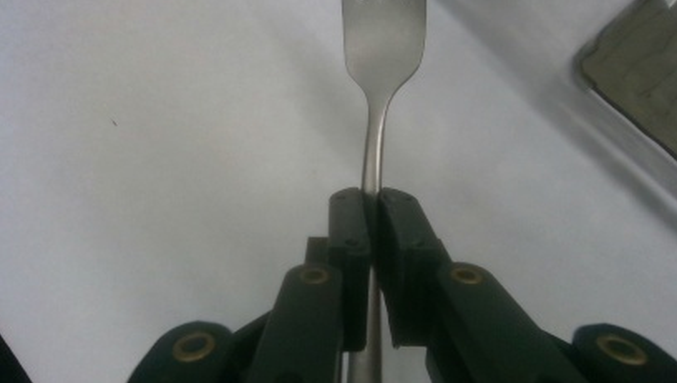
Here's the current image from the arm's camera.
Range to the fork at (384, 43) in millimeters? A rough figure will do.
90mm
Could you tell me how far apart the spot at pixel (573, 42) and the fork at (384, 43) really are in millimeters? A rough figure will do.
109mm
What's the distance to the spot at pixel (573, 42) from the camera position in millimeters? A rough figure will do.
150mm
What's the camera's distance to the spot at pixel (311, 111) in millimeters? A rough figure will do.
158mm
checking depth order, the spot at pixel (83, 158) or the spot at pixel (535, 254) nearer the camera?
The spot at pixel (535, 254)
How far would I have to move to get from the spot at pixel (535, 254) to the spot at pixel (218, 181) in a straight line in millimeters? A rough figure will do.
135mm
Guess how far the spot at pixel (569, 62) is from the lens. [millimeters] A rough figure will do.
149mm
